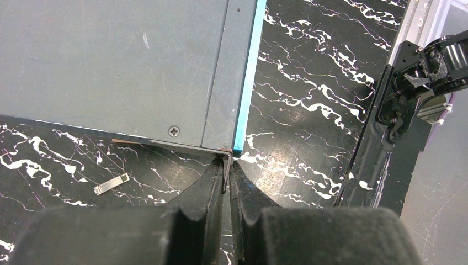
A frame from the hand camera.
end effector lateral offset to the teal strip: Right by 16 mm.
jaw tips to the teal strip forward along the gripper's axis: 36 mm.
